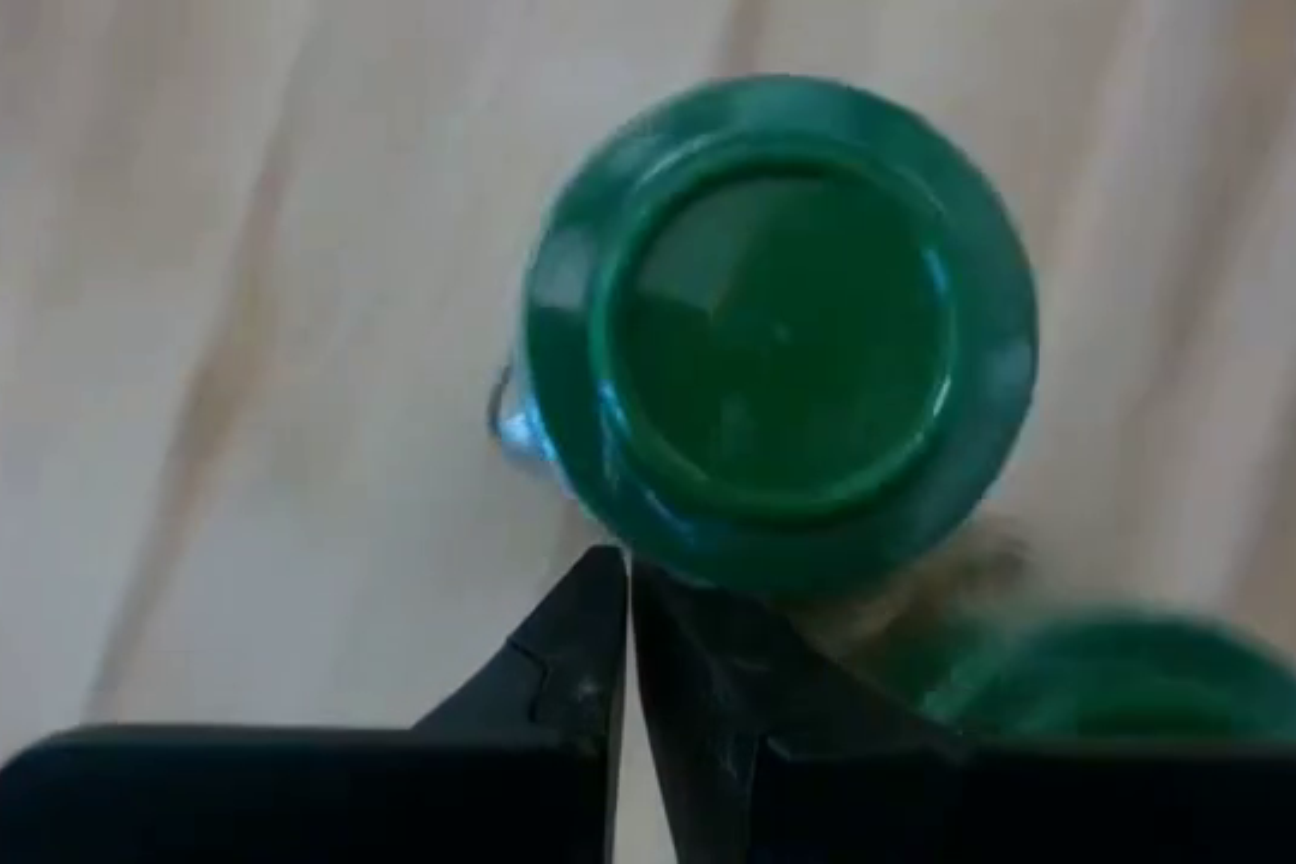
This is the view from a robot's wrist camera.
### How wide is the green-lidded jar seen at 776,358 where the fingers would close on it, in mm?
about 43 mm

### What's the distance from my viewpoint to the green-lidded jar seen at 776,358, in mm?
about 61 mm

